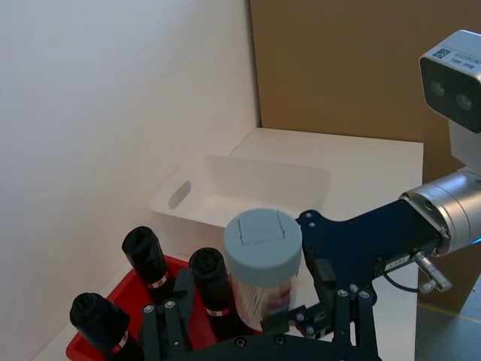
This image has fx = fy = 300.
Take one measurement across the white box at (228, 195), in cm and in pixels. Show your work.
Physical span ≈ 28.5 cm
Edge pixels: (160, 223), (304, 166)
Span in the image = √((304 - 160)² + (223 - 166)²) = 155 px
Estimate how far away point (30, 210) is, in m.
0.401
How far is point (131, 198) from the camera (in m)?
0.562
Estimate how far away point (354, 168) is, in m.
0.739
